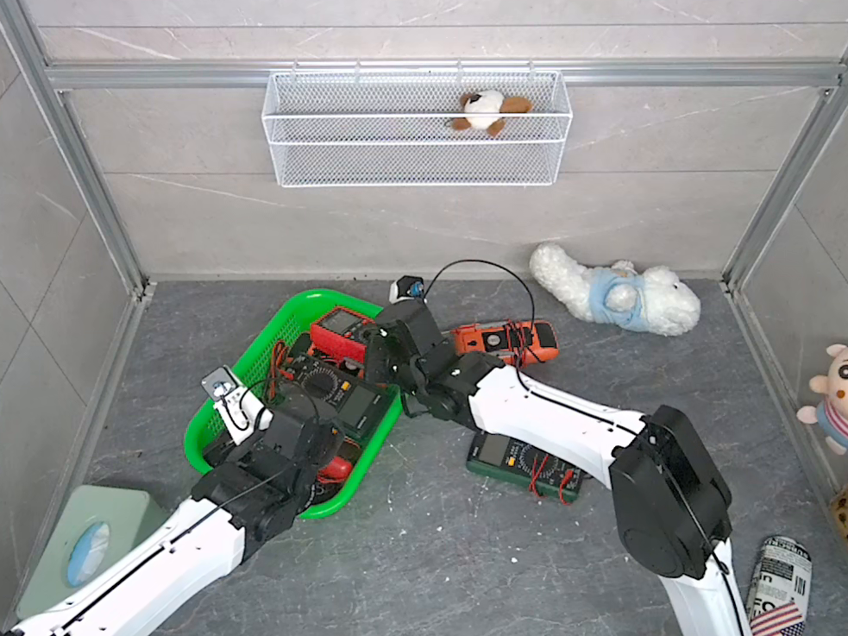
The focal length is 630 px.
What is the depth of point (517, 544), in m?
0.897
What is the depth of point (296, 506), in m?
0.623
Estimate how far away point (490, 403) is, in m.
0.651
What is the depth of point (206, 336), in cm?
114.2
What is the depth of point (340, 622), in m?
0.831
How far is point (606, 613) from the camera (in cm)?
83.7
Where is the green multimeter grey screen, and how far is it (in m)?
(342, 398), 0.957 m
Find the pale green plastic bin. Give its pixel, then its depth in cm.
(98, 525), 83.9 cm
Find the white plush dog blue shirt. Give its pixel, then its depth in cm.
(593, 293), 109.7 cm
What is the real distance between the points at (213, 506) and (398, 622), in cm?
38.8
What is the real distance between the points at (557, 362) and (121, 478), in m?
0.739
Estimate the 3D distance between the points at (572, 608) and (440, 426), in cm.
32.6
